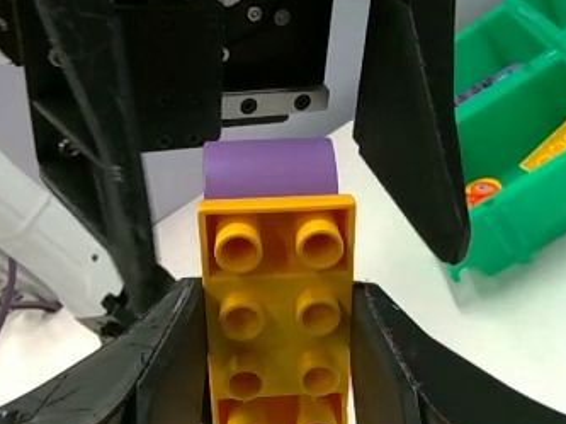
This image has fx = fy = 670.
Using depth, how far is the point at (226, 383) from the point at (235, 259)? Tell me briefly.
Answer: 29 mm
Give me the depth of the point at (226, 383). Answer in a sentence.
Answer: I'd say 143 mm.
The point at (310, 177) vs the point at (235, 259), which is nearer the lens? Answer in a sentence.
Answer: The point at (235, 259) is nearer.
Range to the point at (444, 9)? Tell me briefly.
Answer: Approximately 191 mm.
